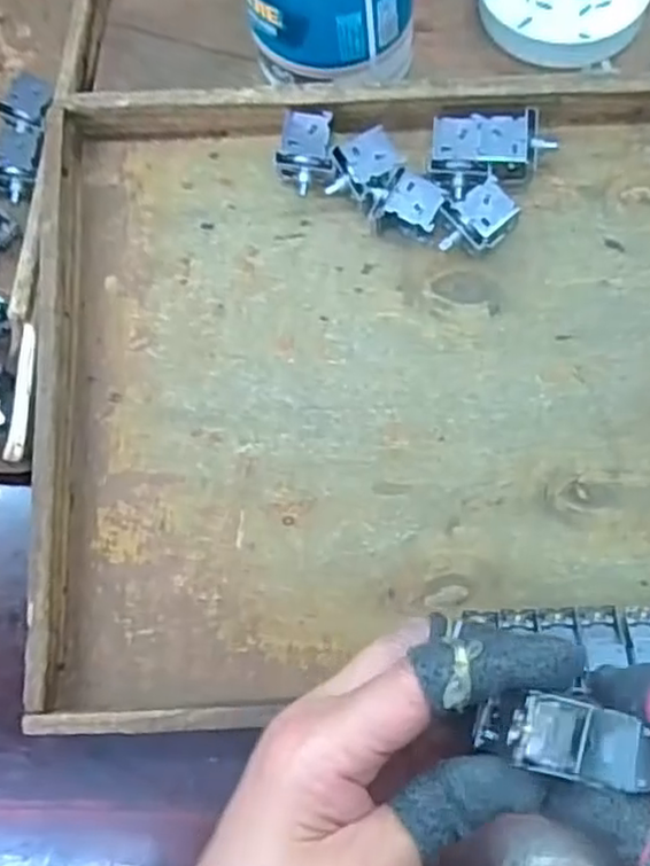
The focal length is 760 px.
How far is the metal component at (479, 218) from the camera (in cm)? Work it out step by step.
Edge pixels: (439, 248), (514, 201)
Real size ≈ 5.7 cm
Size in the image = √((514 - 439)² + (248 - 201)²) = 89 px
Distance = focal length × real size / size in the image = 760 × 5.7 / 89 = 48.7 cm
